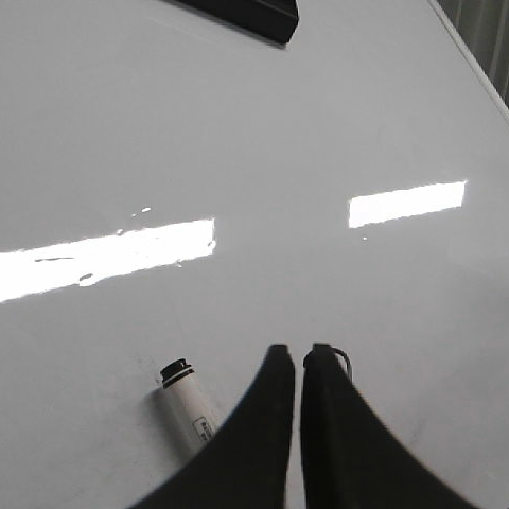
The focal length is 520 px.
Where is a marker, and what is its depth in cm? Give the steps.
Position in the image: (189, 403)
Endpoints: (173, 412), (205, 397)
Size in the image = √((205 − 173)² + (412 − 397)²) = 35 px
Actual size ≈ 1.6 cm
Depth = focal length × actual size / size in the image = 520 × 1.6 / 35 = 23.8 cm
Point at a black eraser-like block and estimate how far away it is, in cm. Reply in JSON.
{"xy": [269, 18], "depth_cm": 45.1}
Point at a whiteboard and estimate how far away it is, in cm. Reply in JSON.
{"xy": [189, 188], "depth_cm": 32.9}
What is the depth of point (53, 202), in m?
0.279
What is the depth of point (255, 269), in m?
0.323
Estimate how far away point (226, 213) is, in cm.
33.4
